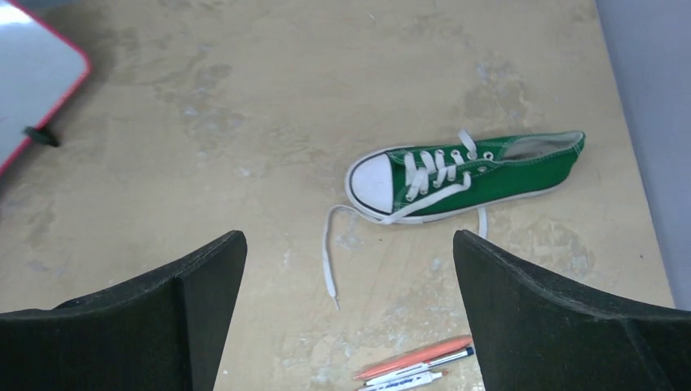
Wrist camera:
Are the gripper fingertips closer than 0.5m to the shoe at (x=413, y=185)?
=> Yes
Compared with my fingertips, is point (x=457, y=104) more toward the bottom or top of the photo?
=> Top
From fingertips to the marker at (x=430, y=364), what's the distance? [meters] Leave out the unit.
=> 0.316
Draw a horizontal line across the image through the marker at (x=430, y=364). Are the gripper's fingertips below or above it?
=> Above
